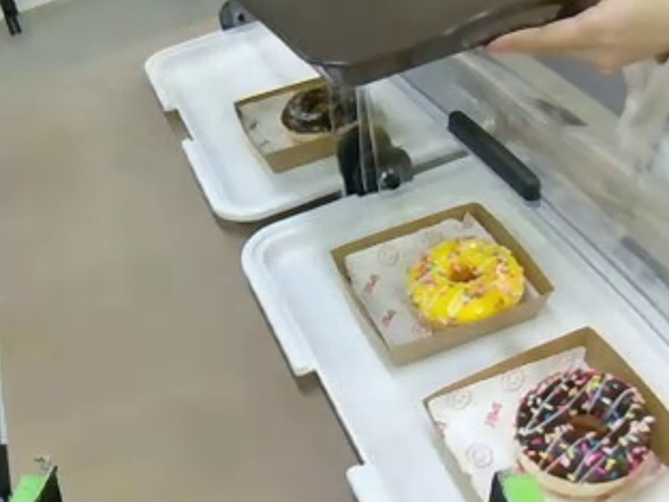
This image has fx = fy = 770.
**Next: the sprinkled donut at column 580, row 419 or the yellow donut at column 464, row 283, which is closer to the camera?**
the sprinkled donut

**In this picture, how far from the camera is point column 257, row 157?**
84.0 centimetres

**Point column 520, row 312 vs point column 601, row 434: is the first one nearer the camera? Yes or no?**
no

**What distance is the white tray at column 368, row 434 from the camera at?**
53.8 centimetres

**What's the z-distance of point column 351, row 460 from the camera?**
53.4 centimetres

